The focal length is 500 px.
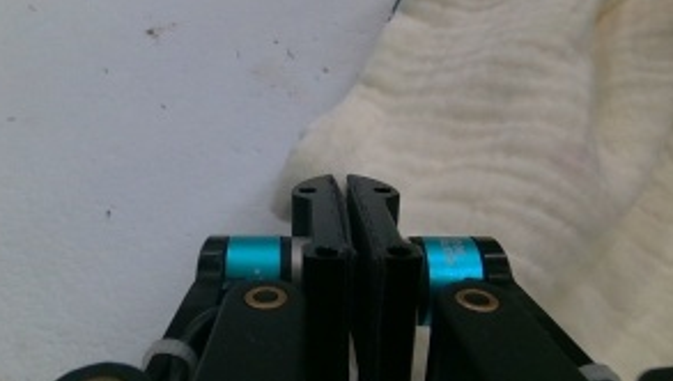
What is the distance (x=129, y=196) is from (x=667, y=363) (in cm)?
15.5

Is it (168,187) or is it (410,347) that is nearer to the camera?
(410,347)

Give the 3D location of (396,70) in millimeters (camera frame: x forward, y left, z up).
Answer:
(188, -22, 45)

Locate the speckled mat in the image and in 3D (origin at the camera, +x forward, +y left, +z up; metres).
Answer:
(33, 92), at (0.175, 0.113, 0.037)

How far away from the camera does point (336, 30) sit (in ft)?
0.686

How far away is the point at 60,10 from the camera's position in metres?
0.204

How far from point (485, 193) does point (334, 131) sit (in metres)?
0.053

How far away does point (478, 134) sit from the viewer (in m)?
0.167

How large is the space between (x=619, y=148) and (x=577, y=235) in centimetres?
5.2

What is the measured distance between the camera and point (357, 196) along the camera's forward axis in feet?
0.328

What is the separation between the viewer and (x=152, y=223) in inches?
5.81

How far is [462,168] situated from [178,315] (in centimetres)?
10.9

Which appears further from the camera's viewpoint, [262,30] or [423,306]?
[262,30]

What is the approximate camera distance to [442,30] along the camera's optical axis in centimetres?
20.2

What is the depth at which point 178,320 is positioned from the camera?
0.073 meters

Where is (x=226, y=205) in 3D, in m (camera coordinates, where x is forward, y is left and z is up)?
(0.154, 0.035, -0.005)

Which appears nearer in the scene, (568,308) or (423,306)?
(423,306)

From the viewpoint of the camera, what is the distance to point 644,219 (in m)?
0.159
